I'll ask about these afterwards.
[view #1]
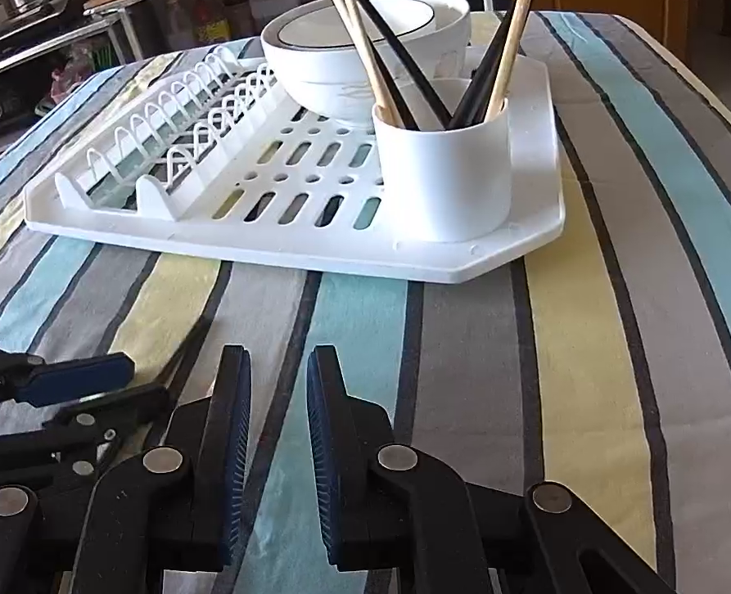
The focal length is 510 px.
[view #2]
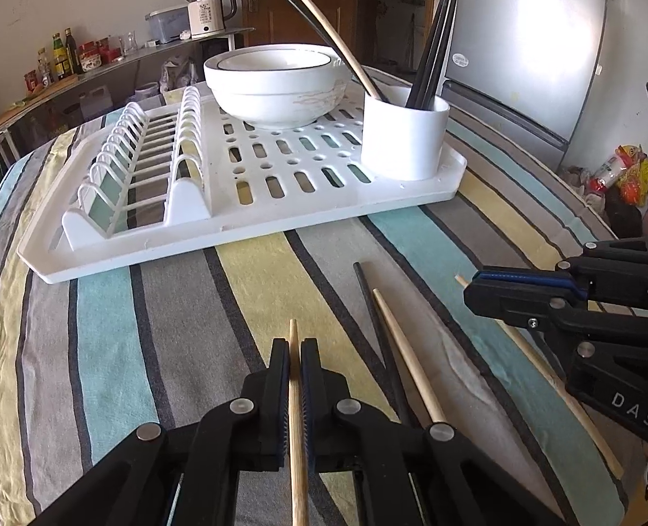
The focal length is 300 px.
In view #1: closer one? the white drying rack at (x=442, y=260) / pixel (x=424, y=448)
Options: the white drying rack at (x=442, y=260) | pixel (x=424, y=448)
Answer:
pixel (x=424, y=448)
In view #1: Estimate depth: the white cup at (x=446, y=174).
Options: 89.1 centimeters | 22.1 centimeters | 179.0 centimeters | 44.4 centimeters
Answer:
22.1 centimeters
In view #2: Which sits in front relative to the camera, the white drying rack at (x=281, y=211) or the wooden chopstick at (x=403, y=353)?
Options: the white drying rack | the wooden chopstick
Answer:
the wooden chopstick
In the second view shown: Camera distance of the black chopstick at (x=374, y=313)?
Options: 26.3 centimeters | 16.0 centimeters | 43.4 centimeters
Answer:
16.0 centimeters
